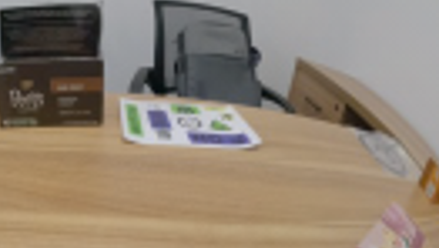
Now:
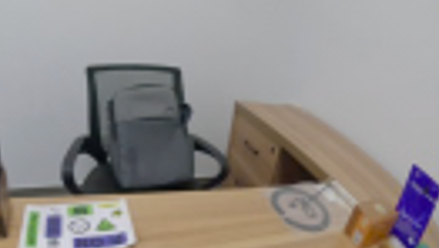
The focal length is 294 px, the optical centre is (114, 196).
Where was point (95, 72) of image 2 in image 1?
[162, 5]
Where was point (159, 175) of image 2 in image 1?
hidden
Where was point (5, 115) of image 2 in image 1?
hidden
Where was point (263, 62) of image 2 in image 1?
[318, 28]
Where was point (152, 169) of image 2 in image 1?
hidden
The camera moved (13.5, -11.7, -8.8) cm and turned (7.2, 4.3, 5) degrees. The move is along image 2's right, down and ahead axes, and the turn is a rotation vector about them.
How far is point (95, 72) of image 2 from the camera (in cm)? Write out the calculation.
In image 1: (162, 5)
Lens distortion: too large to triangulate
Depth by eye ≈ 115.8 cm
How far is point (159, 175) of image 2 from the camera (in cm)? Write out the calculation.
In image 1: hidden, so can't triangulate
Depth by eye ≈ 109.4 cm
